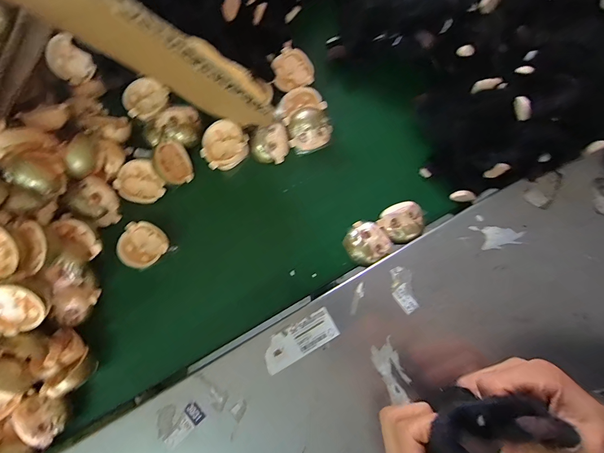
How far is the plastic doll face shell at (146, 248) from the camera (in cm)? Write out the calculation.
Endpoints: (116, 245), (170, 245)
Physical size: about 5.9 cm
Apparent size = 170 - 116 = 54 px
Focal length: about 330 px
Distance = focal length * physical size / apparent size = 330 * 5.9 / 54 = 36.1 cm
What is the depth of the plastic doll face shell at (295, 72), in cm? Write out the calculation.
Endpoints: (286, 47), (286, 92)
Physical size: about 5.6 cm
Apparent size = 92 - 47 = 45 px
Distance = focal length * physical size / apparent size = 330 * 5.6 / 45 = 41.1 cm
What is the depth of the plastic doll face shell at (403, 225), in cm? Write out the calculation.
Endpoints: (380, 227), (421, 207)
Physical size: about 5.0 cm
Apparent size = sqrt((421 - 380)^2 + (227 - 207)^2) = 46 px
Distance = focal length * physical size / apparent size = 330 * 5.0 / 46 = 35.9 cm
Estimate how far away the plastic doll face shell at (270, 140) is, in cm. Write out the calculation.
Endpoints: (277, 122), (277, 164)
Physical size: about 5.1 cm
Apparent size = 164 - 122 = 42 px
Distance = focal length * physical size / apparent size = 330 * 5.1 / 42 = 40.1 cm
